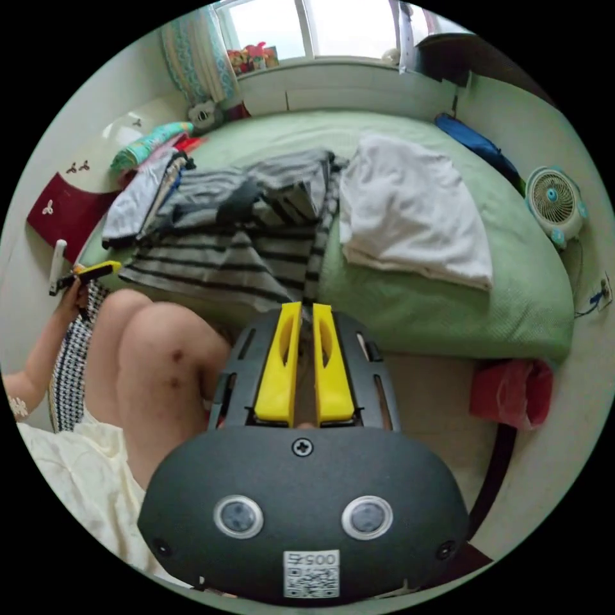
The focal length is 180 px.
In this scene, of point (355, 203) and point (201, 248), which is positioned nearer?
point (355, 203)

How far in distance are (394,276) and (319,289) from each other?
10.6 cm

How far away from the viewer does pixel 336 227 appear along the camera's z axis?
253 millimetres

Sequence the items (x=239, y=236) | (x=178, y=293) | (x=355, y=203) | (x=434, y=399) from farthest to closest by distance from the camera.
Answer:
1. (x=434, y=399)
2. (x=178, y=293)
3. (x=239, y=236)
4. (x=355, y=203)

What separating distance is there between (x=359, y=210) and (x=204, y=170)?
58.0cm

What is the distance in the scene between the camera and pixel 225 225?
0.918 feet

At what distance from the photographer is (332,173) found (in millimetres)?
297

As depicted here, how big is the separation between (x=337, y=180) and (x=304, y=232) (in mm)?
142

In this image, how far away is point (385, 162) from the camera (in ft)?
0.75

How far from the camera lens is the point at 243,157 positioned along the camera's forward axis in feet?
1.44

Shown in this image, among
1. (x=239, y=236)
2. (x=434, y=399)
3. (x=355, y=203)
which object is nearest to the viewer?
(x=355, y=203)

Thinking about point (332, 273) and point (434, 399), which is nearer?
point (332, 273)

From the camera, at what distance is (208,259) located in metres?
0.28

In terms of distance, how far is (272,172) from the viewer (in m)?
0.32

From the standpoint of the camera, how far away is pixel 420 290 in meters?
0.22

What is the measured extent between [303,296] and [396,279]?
0.432 ft

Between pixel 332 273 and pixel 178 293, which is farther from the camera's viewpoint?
pixel 178 293

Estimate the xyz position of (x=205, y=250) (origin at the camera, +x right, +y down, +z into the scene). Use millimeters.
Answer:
(-189, -111, 284)

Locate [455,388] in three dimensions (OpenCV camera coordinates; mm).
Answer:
(588, 313, 539)

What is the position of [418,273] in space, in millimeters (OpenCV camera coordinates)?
(153, -53, 222)

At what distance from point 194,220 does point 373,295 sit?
386 millimetres

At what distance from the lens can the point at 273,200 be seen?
224 mm

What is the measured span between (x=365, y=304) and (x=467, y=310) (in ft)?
0.54
